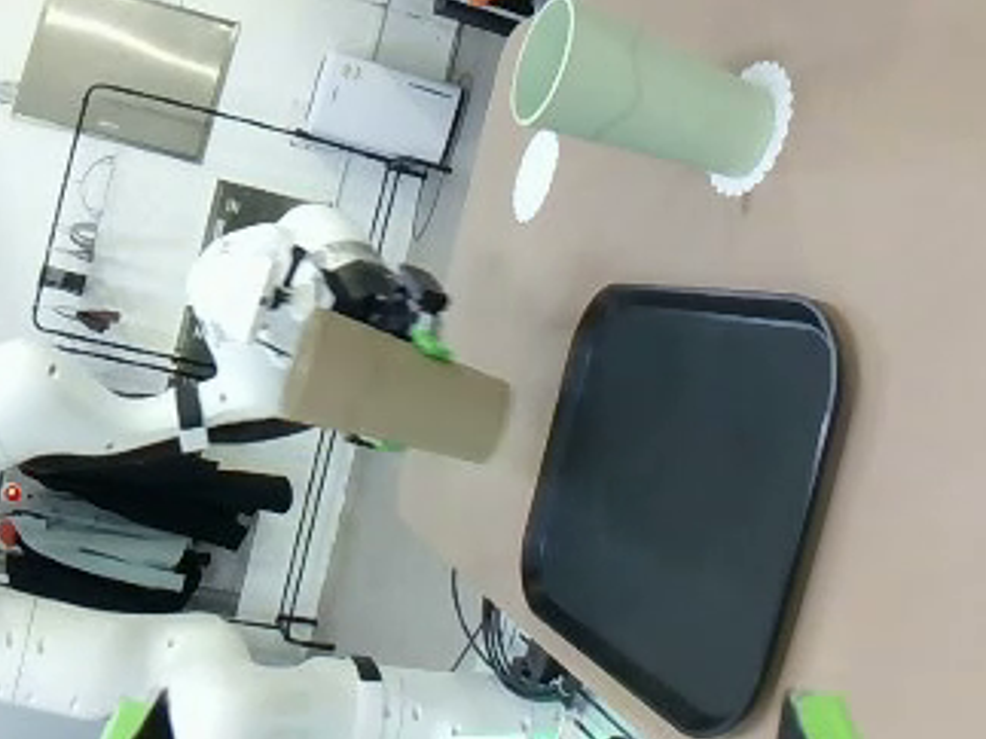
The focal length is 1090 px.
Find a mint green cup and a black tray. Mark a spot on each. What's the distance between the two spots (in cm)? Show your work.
Mint green cup: at (599, 80), depth ≈ 64.2 cm
Black tray: at (688, 462), depth ≈ 70.3 cm
Gap across the image ≈ 24.5 cm
Depth gap = 70.3 - 64.2 = 6.1 cm
Straight-line distance = √(gap across the image² + depth gap²) = √(24.5² + 6.1²) = 25.2 cm
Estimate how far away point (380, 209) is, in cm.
462.8
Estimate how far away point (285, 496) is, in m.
4.459
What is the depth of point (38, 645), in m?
0.959
